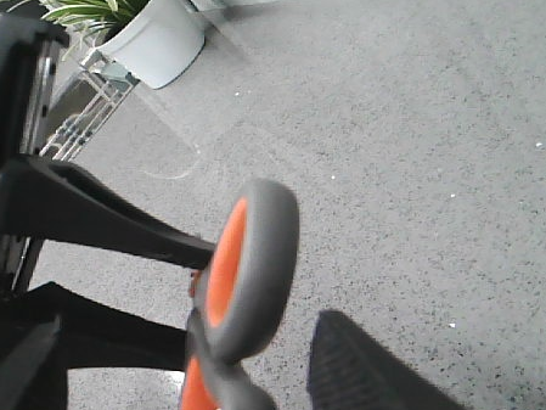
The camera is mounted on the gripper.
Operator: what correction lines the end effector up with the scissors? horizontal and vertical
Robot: 10 mm right and 12 mm up
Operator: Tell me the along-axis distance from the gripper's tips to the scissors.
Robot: 6 mm
